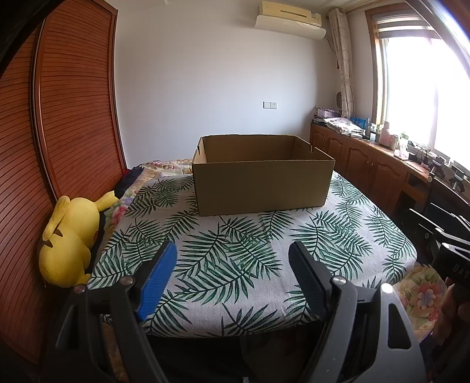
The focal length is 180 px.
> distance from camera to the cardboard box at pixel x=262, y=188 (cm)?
36.3 cm
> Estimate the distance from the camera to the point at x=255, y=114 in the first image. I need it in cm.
204.4 cm
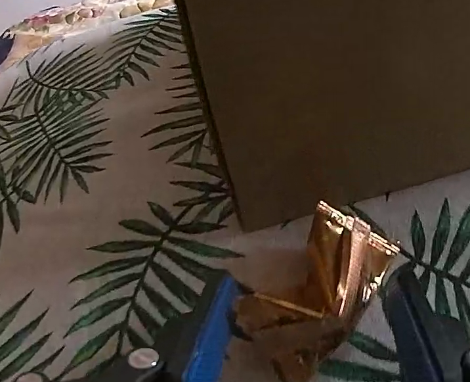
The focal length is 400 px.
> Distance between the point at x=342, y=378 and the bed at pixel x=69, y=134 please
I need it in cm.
18.8 cm
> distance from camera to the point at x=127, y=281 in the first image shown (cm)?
6.8 cm
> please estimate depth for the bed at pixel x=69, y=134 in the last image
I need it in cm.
21.8 cm
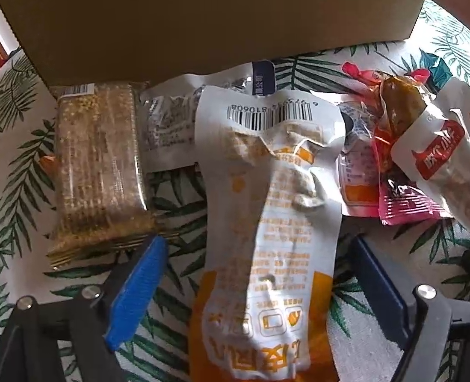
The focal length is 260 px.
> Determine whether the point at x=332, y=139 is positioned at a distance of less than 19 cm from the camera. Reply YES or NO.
YES
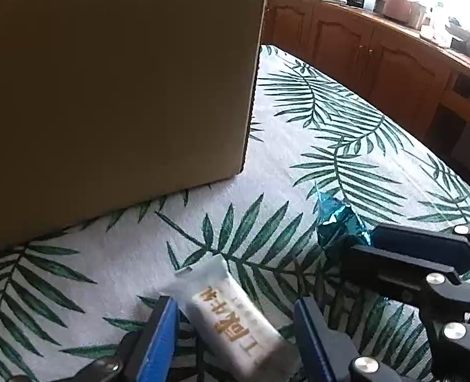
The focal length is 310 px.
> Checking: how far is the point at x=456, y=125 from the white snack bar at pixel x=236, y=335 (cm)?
139.5 cm
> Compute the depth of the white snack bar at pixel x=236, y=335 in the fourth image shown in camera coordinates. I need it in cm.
10.3 cm
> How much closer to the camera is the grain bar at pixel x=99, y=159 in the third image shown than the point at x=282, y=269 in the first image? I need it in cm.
15.6 cm
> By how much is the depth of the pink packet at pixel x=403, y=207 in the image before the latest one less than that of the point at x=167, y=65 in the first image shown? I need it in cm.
149.1 cm
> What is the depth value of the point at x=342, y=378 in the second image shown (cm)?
11.5 cm
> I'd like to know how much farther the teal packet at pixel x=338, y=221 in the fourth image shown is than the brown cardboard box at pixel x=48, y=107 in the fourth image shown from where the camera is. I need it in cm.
2.8 cm
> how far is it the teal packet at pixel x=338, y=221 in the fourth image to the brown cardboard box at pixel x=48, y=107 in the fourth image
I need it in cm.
12.9 cm
